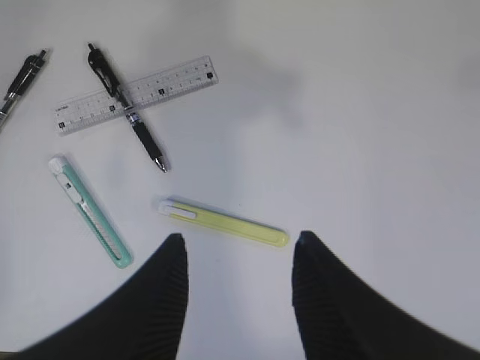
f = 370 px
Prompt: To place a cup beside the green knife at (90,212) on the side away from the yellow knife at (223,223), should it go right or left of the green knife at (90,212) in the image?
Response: left

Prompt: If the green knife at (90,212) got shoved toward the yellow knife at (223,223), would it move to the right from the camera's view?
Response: yes

